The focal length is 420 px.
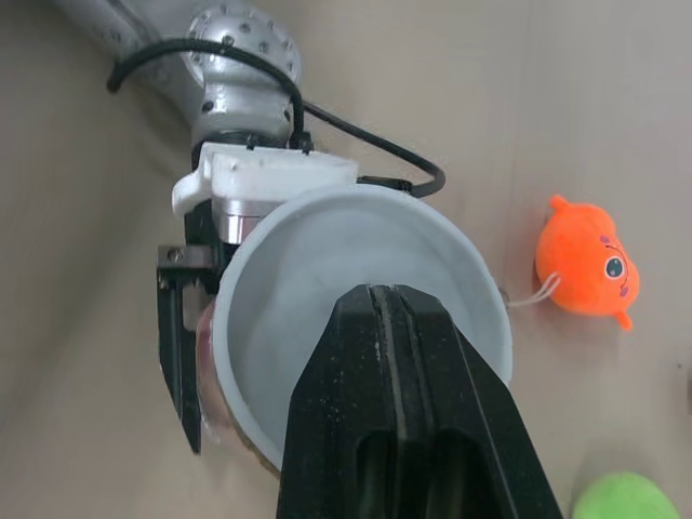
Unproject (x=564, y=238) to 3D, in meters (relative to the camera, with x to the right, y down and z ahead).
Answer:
(0.150, -0.015, 0.291)

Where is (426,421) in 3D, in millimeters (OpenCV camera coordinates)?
(11, 22, 59)

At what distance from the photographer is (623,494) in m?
0.28

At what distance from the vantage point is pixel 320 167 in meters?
0.16

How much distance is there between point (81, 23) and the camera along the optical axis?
0.19 m

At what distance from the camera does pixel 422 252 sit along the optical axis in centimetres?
11.1

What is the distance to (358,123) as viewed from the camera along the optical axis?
0.920 feet

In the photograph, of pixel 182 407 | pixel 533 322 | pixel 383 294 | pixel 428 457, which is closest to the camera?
pixel 428 457

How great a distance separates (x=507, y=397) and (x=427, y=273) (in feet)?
0.17

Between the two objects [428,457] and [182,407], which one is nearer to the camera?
[428,457]

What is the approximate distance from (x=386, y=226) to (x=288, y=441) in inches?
2.51

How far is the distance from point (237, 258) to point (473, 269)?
5.9 cm

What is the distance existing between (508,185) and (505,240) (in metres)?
0.05

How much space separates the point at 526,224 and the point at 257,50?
236 mm

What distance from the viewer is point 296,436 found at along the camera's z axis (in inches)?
2.30

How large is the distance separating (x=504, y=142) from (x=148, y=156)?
264mm

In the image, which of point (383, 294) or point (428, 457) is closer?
point (428, 457)

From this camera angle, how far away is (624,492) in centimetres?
28.7

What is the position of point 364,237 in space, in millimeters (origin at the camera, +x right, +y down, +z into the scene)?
(4, -6, 109)

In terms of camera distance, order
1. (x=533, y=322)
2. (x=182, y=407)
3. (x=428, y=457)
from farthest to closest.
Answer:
(x=533, y=322)
(x=182, y=407)
(x=428, y=457)

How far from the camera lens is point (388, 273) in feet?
0.36

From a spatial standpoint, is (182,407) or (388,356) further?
(182,407)

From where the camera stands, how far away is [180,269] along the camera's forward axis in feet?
0.56
